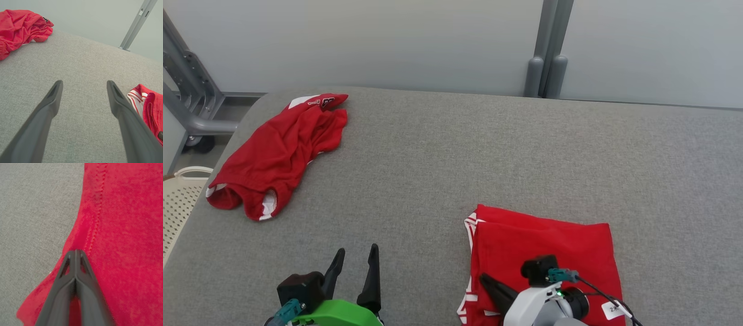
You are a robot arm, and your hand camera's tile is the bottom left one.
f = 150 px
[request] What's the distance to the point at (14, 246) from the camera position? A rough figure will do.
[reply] Judging by eye, the point at (14, 246) is 17 cm from the camera.
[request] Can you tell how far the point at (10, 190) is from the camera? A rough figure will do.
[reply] The distance between the lens and the point at (10, 190) is 22 cm.
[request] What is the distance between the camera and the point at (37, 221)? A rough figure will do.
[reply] From where the picture was taken, the point at (37, 221) is about 17 cm away.
